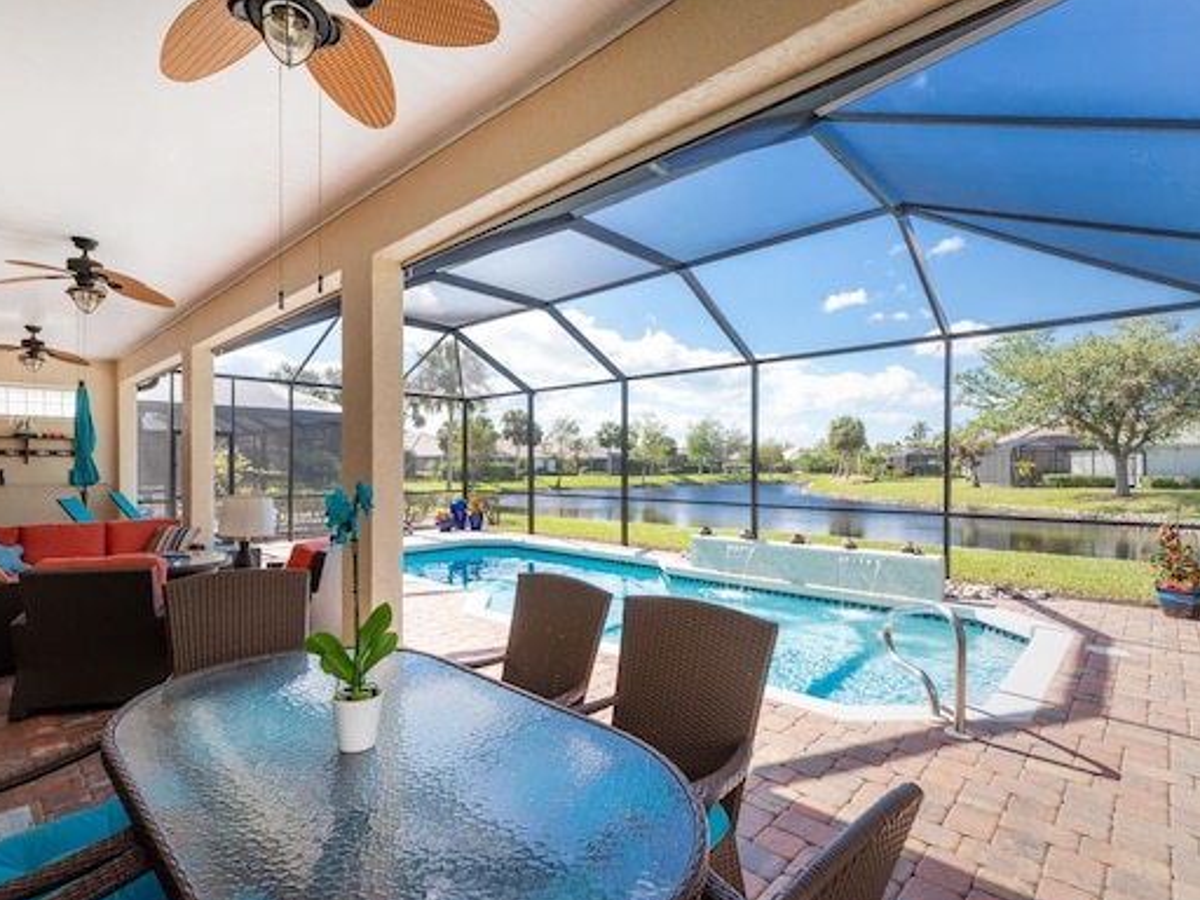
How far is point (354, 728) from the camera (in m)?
1.521
